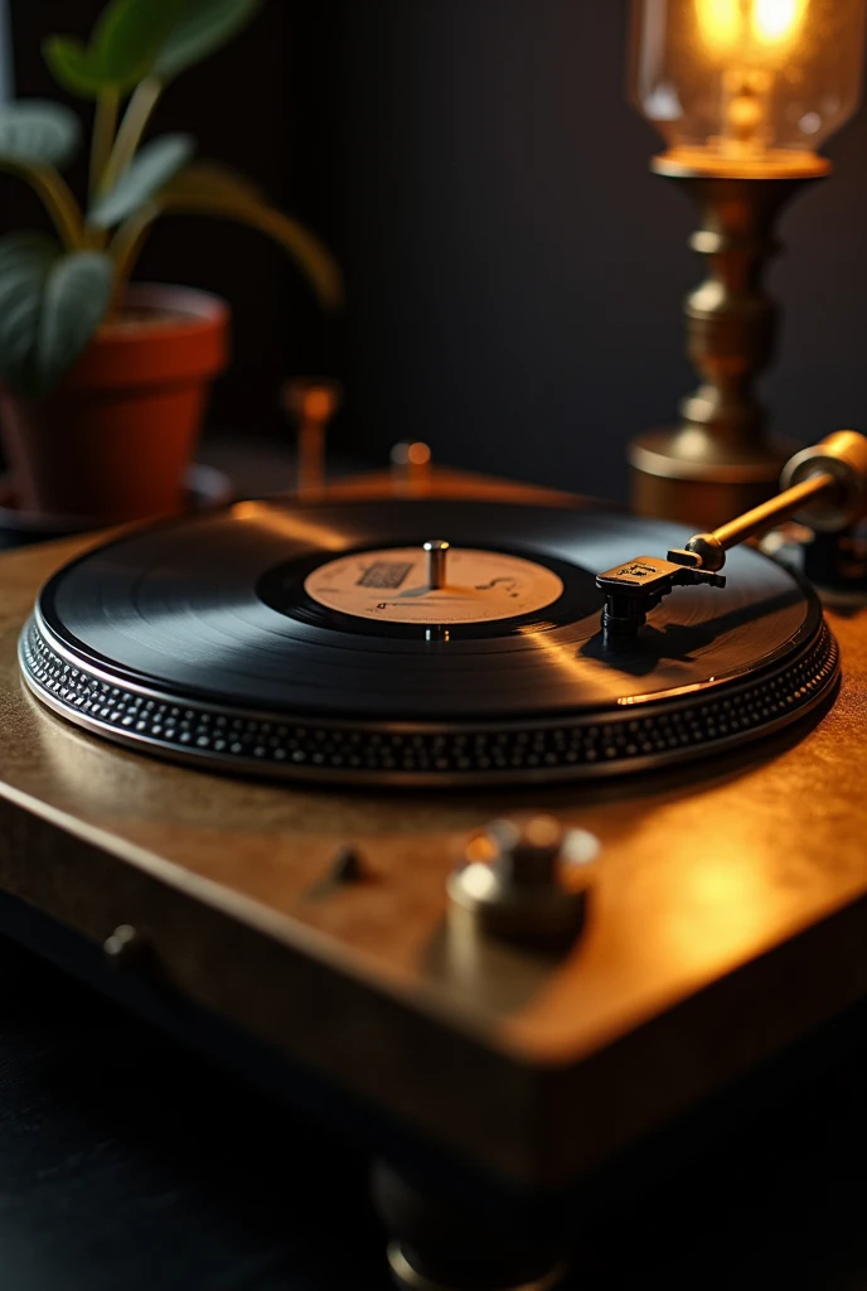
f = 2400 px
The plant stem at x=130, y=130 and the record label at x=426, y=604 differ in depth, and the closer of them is the record label.
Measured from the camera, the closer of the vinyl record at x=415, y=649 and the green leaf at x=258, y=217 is the vinyl record.
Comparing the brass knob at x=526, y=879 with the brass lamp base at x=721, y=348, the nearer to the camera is the brass knob.
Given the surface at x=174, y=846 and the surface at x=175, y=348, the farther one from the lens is the surface at x=175, y=348.
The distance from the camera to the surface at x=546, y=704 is 832 mm.
